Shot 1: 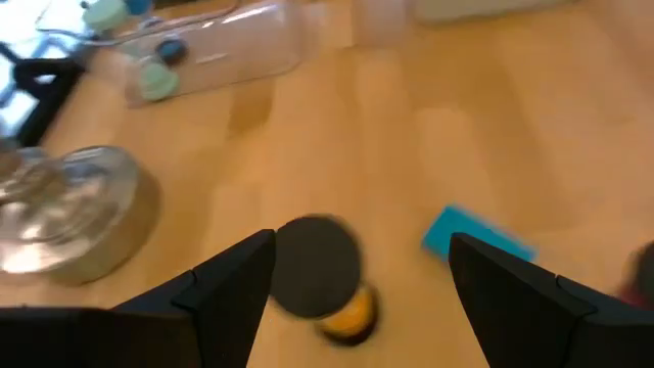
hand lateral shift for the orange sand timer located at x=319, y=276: Left: 0.015 m
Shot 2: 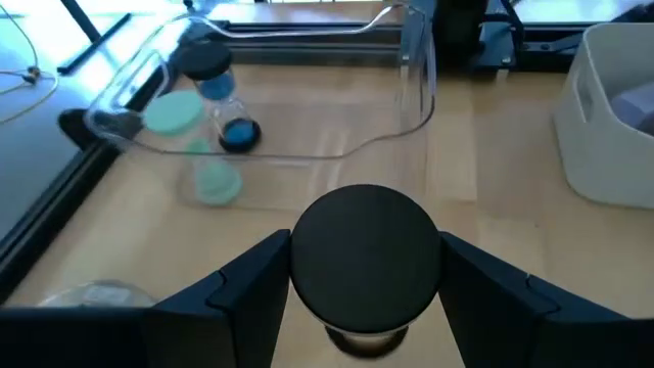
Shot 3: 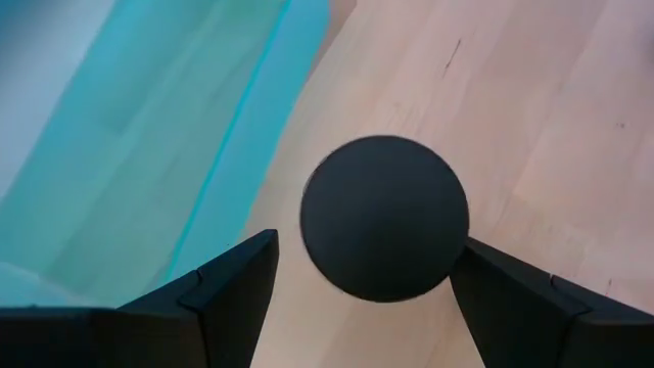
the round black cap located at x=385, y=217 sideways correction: Right: 0.004 m
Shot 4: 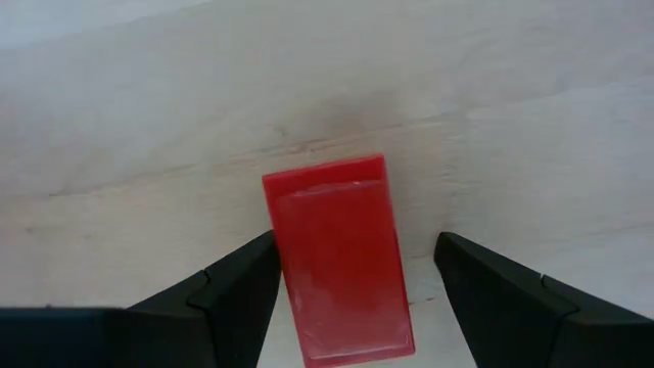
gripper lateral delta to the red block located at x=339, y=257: Left: 0.008 m
